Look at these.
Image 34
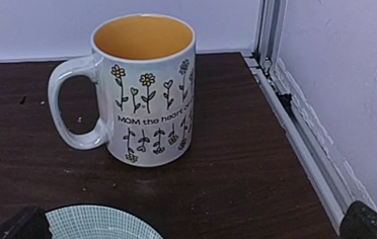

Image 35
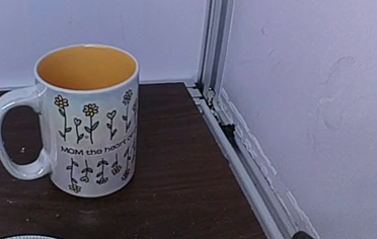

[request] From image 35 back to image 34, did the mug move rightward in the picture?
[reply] yes
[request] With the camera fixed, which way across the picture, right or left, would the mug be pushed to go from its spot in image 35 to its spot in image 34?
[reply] right
